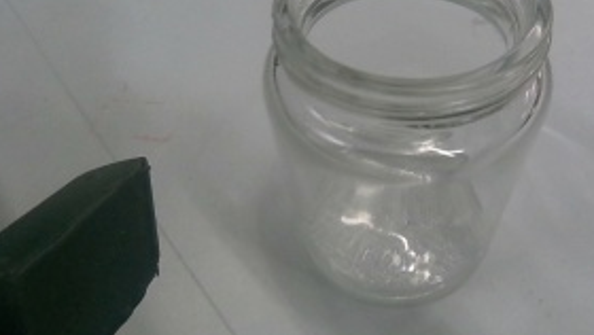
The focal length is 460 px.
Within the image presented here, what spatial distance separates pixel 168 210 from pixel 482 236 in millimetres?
127

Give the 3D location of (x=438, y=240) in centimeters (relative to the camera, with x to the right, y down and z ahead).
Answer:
(5.4, 2.8, 17.4)

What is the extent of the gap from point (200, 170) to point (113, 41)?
0.116 m

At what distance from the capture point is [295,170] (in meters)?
0.195

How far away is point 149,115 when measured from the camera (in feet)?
0.765

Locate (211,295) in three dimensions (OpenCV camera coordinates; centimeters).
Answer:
(-3.1, 4.7, 17.4)

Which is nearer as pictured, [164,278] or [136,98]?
[164,278]

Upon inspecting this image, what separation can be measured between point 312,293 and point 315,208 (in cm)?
3.4

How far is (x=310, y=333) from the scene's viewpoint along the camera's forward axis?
161 millimetres

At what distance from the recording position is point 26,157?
226 mm

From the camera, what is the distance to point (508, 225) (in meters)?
0.174

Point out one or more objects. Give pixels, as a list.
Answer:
- glass jar (408, 119)

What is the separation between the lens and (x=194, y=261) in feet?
0.600

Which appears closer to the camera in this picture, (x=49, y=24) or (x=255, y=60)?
(x=255, y=60)

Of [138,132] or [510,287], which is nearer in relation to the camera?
[510,287]

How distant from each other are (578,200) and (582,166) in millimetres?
18

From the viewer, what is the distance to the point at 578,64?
0.717 ft

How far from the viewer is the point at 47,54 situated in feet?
0.891
